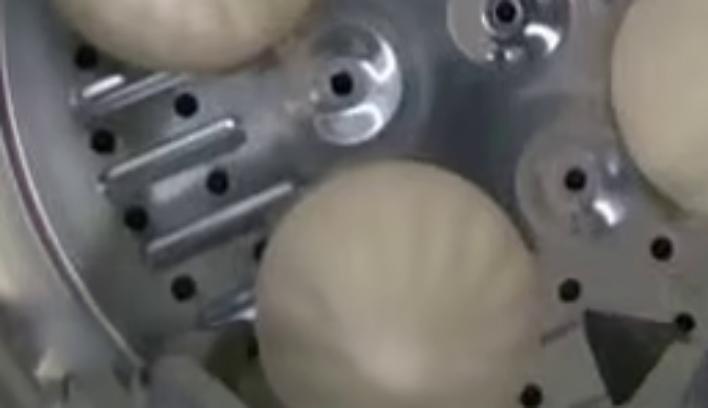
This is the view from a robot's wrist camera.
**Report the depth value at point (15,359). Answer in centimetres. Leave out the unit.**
20.8

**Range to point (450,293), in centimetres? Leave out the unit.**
24.0

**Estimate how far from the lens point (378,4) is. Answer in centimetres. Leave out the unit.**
24.8

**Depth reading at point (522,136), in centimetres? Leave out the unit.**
25.0

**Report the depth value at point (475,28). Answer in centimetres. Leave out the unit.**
24.7

